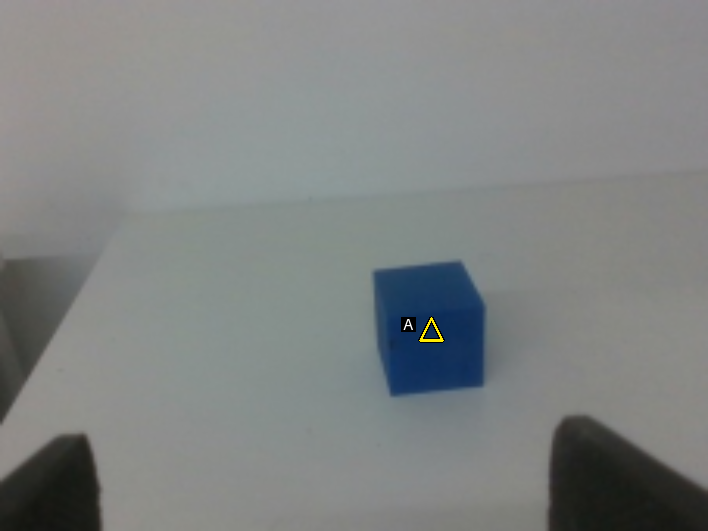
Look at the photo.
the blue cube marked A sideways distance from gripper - right 2.3 inches
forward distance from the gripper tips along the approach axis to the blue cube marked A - 9.6 inches
